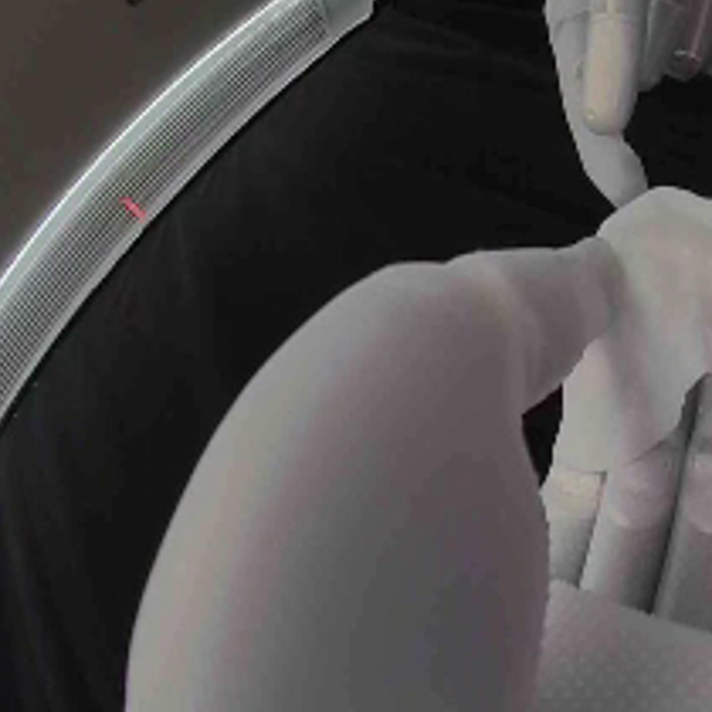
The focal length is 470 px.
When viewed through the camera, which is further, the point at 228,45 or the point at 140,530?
the point at 228,45

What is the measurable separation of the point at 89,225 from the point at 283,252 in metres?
0.643

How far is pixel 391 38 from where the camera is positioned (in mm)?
1260

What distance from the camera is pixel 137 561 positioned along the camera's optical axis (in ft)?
2.596

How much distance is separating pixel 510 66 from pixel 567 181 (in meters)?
0.381

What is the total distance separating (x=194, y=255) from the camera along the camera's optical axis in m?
1.106

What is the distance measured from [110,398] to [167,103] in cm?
66.1

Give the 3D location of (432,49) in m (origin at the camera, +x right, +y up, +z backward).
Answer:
(0.181, 0.681, -1.157)

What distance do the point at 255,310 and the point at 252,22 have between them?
0.770 m

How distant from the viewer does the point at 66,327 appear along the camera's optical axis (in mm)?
1235

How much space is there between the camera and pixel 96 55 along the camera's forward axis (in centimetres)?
107.0

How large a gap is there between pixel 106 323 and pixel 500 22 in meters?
1.228

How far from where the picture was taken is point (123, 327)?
1.100m

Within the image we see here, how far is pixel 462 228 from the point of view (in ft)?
2.730

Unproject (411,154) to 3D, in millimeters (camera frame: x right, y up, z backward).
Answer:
(113, 358, -979)

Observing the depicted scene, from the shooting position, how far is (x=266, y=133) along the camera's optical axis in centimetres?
124.0

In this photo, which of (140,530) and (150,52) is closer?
(140,530)

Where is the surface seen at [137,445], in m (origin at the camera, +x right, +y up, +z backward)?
(-0.457, -0.143, -0.912)

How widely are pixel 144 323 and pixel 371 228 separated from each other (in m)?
0.580

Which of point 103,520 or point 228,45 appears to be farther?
point 228,45

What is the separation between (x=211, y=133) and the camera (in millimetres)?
1281
